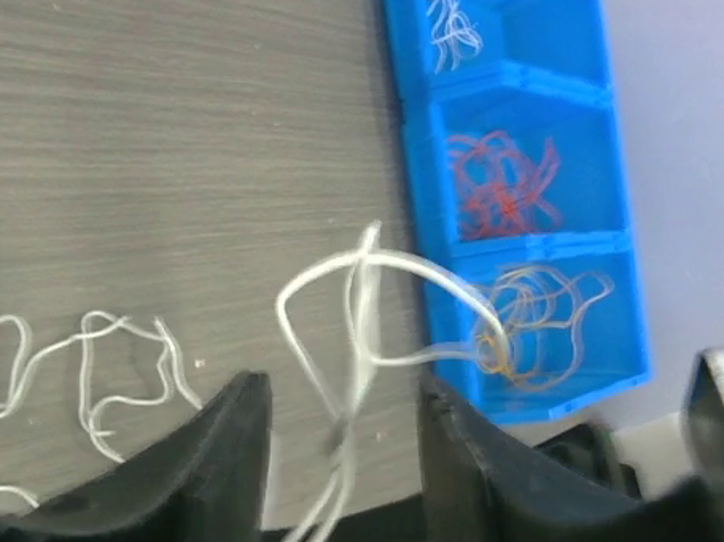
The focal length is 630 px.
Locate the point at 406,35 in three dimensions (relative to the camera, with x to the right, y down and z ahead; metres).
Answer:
(0.041, -0.214, 0.585)

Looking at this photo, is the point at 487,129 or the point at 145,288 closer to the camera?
the point at 145,288

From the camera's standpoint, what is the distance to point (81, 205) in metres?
0.404

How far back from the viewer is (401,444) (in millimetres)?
558

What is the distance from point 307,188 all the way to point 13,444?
290 mm

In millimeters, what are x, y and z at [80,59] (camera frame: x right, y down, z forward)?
(-186, -139, 418)

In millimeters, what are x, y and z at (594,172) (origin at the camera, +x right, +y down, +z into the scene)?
(252, -106, 687)

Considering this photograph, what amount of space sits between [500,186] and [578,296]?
15.0 centimetres

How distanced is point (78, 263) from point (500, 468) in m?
0.369

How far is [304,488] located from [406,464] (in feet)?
0.375

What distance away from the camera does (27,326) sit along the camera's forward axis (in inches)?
14.59

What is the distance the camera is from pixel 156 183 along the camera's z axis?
44.0 cm

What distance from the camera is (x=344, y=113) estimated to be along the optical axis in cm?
56.8

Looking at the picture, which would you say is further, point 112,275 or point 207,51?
point 207,51

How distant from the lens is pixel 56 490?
367 mm

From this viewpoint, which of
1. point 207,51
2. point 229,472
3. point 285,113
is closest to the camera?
point 229,472

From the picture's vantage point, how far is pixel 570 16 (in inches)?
27.53

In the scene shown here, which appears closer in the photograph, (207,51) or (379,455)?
(207,51)

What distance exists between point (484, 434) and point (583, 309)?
2.086 feet

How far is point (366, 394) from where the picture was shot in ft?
1.770

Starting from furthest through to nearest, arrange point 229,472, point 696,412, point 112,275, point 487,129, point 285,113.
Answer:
point 487,129 → point 285,113 → point 112,275 → point 696,412 → point 229,472

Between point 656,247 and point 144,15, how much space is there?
617 mm

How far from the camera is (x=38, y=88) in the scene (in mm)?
397
